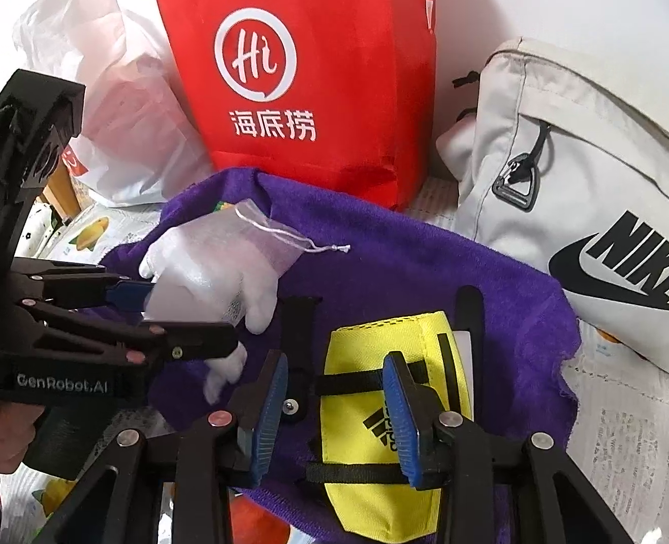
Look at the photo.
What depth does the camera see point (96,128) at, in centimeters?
~23.4 cm
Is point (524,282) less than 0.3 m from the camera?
yes
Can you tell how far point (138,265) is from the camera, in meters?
~0.244 m
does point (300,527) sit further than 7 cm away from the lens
yes
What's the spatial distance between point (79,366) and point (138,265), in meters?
~0.201 m
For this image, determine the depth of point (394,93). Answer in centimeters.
~18.4 cm
